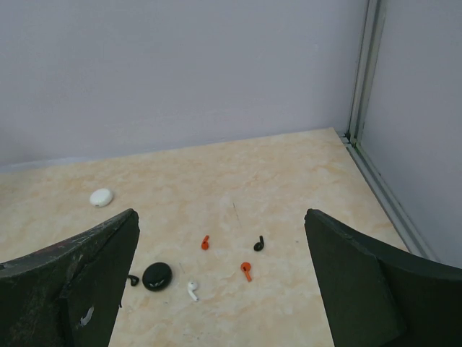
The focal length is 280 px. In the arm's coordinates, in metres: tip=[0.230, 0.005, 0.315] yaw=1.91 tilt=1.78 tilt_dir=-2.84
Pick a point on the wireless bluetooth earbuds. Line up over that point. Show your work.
Wireless bluetooth earbuds: at (246, 270)
Spot straight below the gripper: below the image
Error right in the image ≈ -0.007 m
Error up in the image ≈ 0.163 m
Image right, in the arm's axes = (cos(yaw), sin(yaw)) = (cos(1.91), sin(1.91)) = (-0.333, 0.943)
Image up, in the arm's axes = (-sin(yaw), cos(yaw)) = (-0.943, -0.333)
Move = error right · image right + error up · image up = -0.007 · (-0.333, 0.943) + 0.163 · (-0.943, -0.333) = (-0.151, -0.061) m
Target = tip + move = (0.230, 0.005) + (-0.151, -0.061) = (0.079, -0.056) m
Length of the move = √((-0.151)² + (-0.061)²) = 0.163 m
Lined up before moving (within 0.02 m)? 0.163 ≥ 0.02, so no
